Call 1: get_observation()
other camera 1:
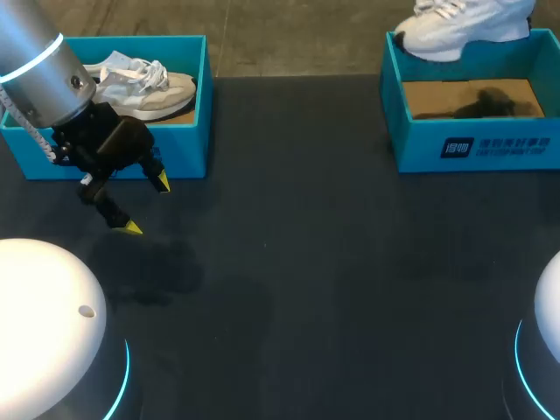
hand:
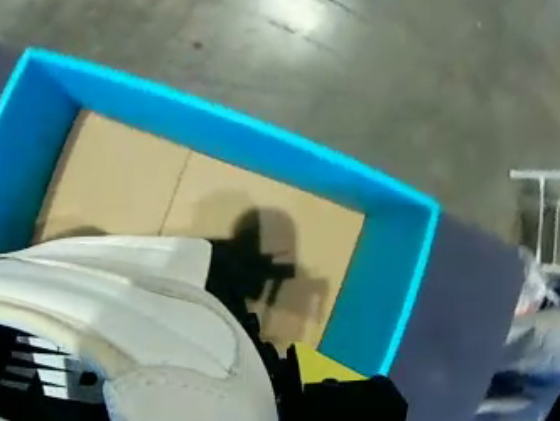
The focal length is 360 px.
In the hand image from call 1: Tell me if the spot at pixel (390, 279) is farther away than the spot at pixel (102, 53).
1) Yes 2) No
2) No
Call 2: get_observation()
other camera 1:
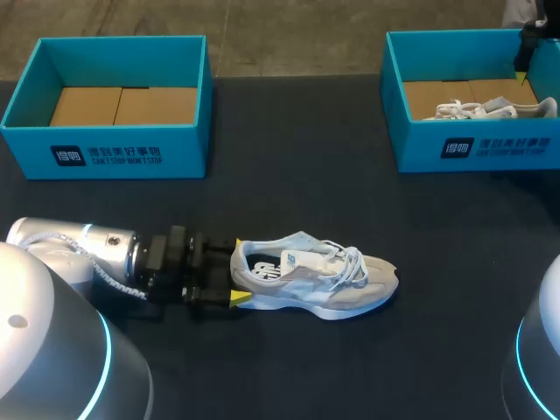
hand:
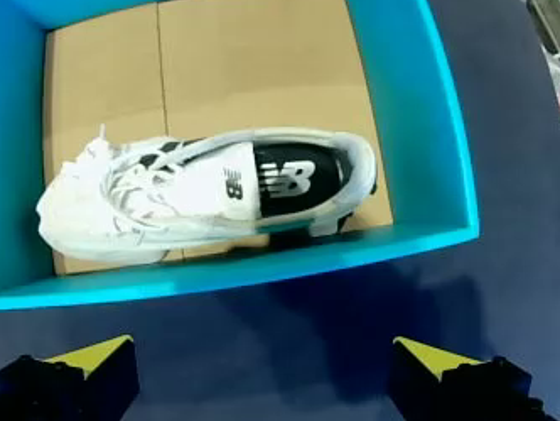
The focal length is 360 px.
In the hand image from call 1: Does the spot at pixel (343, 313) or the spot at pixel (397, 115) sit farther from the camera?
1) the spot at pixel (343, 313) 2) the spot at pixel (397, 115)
2) the spot at pixel (397, 115)
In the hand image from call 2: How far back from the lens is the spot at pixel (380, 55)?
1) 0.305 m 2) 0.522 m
1) 0.305 m
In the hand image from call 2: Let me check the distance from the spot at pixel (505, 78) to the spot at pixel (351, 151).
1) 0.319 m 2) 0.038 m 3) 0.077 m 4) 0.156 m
1) 0.319 m
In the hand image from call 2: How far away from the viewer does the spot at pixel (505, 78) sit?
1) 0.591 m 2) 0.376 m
2) 0.376 m
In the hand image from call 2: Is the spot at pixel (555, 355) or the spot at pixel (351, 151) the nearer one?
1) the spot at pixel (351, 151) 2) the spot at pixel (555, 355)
1) the spot at pixel (351, 151)
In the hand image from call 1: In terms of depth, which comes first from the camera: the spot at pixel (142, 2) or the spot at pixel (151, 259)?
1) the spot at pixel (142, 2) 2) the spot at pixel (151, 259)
2) the spot at pixel (151, 259)
